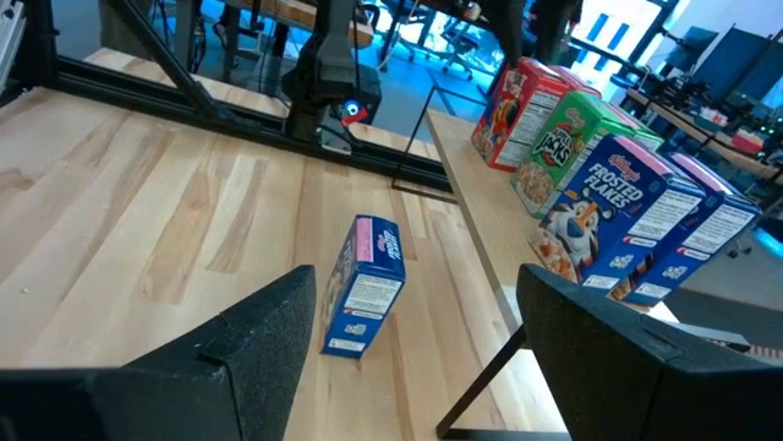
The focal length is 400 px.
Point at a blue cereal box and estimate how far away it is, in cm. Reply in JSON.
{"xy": [365, 283], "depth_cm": 32.2}
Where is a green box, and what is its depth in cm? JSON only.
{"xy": [582, 120], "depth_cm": 38.7}
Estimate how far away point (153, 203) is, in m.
0.45
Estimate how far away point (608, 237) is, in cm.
30.4
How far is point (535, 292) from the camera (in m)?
0.10
